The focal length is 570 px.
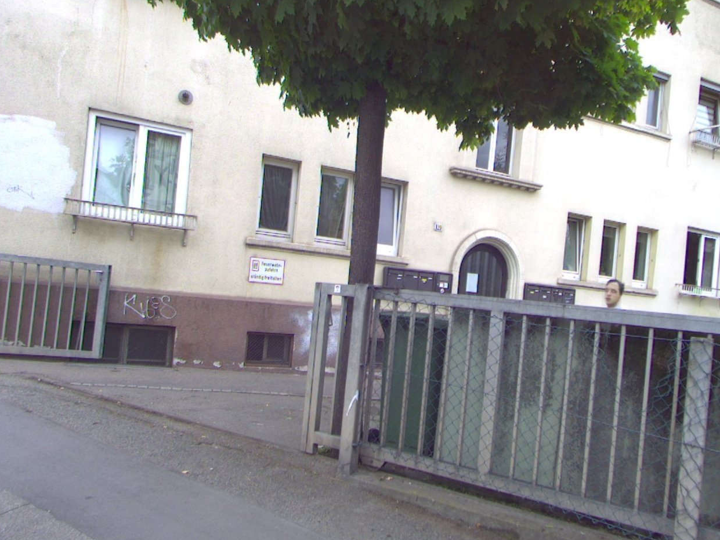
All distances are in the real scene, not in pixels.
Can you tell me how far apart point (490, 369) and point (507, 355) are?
0.14m

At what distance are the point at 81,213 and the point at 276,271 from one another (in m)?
2.50

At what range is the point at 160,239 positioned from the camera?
7628 mm

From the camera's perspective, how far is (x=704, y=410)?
8.71ft

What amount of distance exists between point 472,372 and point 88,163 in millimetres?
5878

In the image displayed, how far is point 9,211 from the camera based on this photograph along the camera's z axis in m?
7.03

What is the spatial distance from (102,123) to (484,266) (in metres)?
6.85

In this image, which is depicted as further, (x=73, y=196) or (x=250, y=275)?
(x=250, y=275)

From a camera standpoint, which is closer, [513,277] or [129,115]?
[129,115]

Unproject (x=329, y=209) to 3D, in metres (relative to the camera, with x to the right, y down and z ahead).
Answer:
(-0.46, -0.90, 9.01)

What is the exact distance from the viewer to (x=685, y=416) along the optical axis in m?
2.94

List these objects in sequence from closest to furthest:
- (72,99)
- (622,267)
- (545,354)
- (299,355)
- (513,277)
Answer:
(545,354) < (72,99) < (299,355) < (513,277) < (622,267)

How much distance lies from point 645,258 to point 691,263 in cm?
238

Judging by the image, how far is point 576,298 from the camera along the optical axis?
10.0 meters

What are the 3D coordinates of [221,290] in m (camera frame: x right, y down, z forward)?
(-1.86, 0.27, 7.90)

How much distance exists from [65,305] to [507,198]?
669 centimetres

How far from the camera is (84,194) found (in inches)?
289

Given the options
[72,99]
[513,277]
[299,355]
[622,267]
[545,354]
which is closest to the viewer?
[545,354]

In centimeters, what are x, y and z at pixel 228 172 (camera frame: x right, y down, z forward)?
(-177, -126, 795)

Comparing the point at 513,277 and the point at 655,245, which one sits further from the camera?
the point at 655,245

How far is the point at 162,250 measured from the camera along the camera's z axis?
301 inches

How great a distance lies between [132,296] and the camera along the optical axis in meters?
7.40

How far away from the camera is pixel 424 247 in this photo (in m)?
9.01
